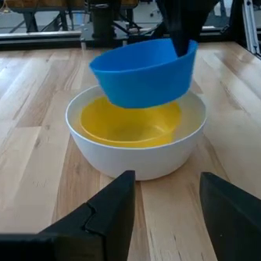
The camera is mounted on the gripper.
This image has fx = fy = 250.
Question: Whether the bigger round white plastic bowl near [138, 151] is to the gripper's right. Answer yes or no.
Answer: no

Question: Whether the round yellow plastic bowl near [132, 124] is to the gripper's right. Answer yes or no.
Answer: no

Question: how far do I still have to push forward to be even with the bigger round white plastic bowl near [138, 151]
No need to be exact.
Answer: Around 0.13 m to go.

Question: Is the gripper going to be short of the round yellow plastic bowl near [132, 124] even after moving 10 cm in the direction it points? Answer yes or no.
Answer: yes

